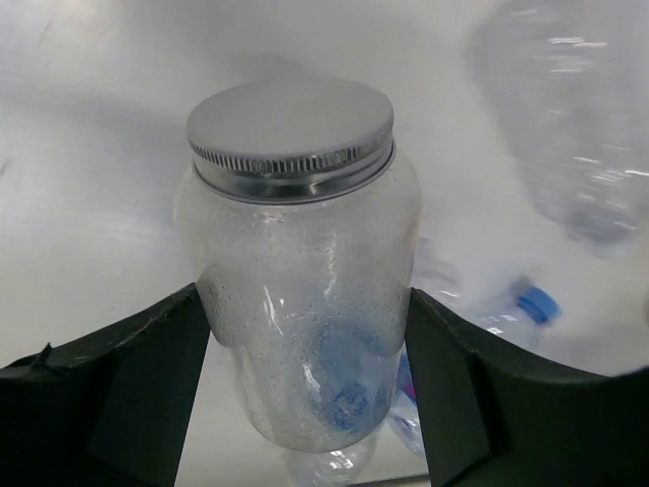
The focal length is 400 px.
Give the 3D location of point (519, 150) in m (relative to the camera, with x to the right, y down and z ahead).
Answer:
(0.134, -0.067, 0.273)

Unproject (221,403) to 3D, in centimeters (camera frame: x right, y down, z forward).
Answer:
(-7.5, 11.4, 28.9)

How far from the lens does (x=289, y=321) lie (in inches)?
3.92

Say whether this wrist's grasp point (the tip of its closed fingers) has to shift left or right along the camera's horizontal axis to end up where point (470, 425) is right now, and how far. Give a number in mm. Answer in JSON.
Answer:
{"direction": "right", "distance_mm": 35}

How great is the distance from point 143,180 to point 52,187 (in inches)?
1.55

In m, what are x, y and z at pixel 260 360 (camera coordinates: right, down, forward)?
(-0.018, 0.032, 0.112)

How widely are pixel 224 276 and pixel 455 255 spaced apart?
24.0 cm

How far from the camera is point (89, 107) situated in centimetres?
17.2

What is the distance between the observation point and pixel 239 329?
0.106 m

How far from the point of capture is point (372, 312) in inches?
4.15

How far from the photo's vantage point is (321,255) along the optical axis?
0.293 feet

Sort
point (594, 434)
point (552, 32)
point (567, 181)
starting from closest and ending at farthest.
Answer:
point (594, 434) < point (552, 32) < point (567, 181)

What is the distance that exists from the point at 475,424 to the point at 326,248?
0.153 feet

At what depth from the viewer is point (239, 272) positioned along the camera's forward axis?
9.3 cm

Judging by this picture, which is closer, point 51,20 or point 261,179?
point 261,179

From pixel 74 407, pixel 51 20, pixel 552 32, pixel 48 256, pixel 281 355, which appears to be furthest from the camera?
pixel 552 32

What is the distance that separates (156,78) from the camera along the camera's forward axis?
0.578ft

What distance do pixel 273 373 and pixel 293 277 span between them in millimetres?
39

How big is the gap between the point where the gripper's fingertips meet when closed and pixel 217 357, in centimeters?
14.7

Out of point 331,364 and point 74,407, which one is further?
point 331,364

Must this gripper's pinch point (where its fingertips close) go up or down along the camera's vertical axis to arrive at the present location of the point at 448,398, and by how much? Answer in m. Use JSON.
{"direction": "down", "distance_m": 0.019}

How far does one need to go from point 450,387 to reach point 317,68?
16.6 centimetres

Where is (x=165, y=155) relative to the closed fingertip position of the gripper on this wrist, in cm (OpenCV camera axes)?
(-7.1, -6.1, 4.4)

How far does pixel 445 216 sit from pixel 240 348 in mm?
204

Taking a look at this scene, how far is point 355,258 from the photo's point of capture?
0.093 metres

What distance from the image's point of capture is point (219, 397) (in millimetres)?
285

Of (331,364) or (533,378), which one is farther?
(331,364)
